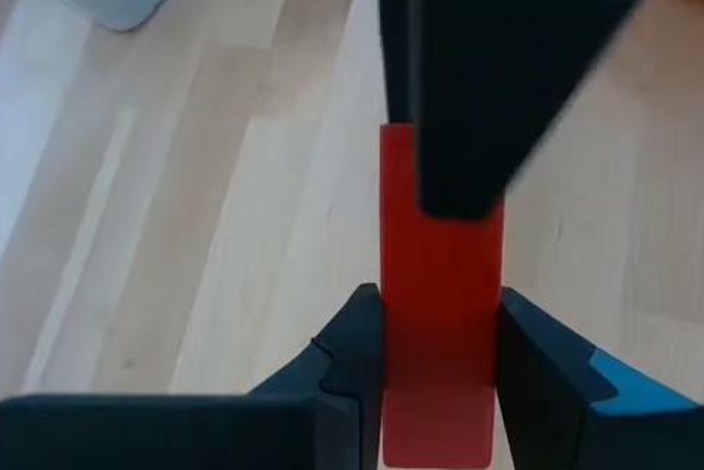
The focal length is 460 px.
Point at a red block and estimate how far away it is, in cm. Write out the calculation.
Pixel: (437, 253)
Opposite edges: (381, 296), (500, 296)
Apparent span = 500 - 381 = 119 px
Actual span ~ 2.4 cm
Depth = focal length * actual span / apparent span = 460 * 2.4 / 119 = 9.3 cm
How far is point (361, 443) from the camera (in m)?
0.064
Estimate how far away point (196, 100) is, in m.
0.326
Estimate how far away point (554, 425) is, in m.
0.066
